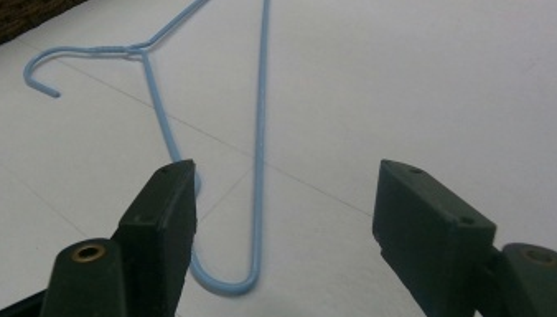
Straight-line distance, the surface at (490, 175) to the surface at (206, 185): 6.0 inches.
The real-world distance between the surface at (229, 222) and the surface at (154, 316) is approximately 4.4 inches.
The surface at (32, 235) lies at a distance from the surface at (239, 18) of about 9.4 inches.
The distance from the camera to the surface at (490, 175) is 7.8 inches.
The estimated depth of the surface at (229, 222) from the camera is 7.2 inches.
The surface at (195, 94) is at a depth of 10.0 inches.
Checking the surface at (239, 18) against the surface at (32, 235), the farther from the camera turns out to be the surface at (239, 18).
